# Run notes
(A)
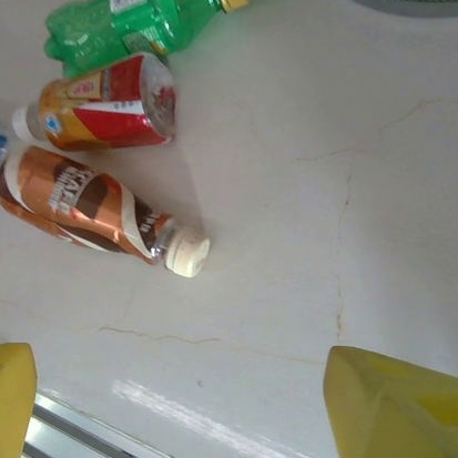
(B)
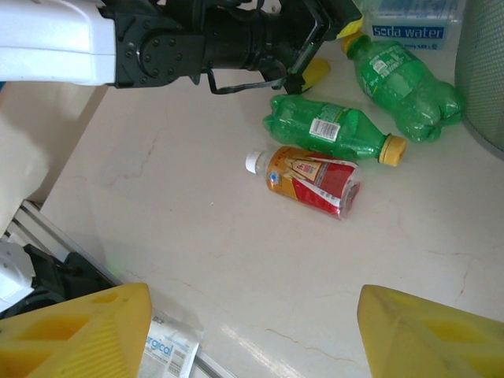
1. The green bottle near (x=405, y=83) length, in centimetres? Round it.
14
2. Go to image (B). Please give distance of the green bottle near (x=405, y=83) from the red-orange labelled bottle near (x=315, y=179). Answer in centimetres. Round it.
14
